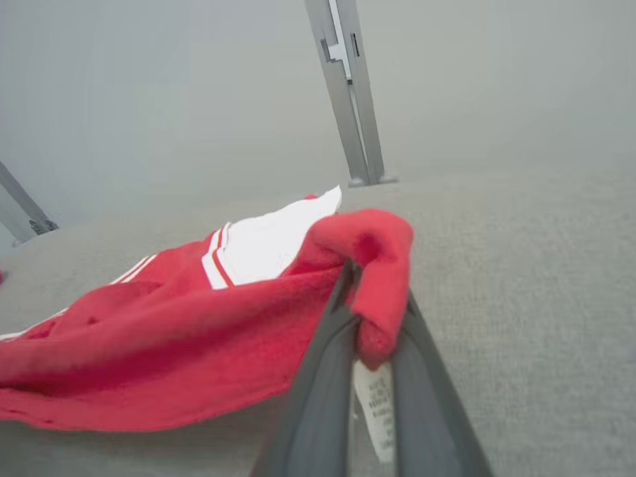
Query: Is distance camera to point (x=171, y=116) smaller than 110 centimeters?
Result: Yes
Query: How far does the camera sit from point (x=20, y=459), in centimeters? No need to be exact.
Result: About 21 centimeters
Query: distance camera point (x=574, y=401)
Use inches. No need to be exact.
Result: About 5 inches
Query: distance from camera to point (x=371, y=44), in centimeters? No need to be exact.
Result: About 54 centimeters
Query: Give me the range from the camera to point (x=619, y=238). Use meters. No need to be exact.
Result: About 0.21 meters
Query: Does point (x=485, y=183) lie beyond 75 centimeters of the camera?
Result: No
